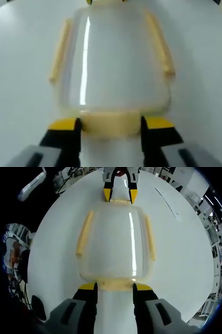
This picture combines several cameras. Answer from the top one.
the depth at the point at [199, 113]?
In camera coordinates, the point at [199, 113] has a depth of 127 millimeters.
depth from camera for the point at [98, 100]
In this image, the depth of the point at [98, 100] is roughly 147 millimeters.
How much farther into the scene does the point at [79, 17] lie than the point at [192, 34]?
The additional distance from the camera to the point at [79, 17], beyond the point at [192, 34], is 37 millimeters.
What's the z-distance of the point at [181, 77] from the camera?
From the lens, the point at [181, 77] is about 148 millimeters away.
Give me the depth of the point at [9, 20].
From the viewpoint of this photo, the point at [9, 20] is 258 millimeters away.
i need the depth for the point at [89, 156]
The range from the camera to the point at [89, 156] is 122 millimeters.
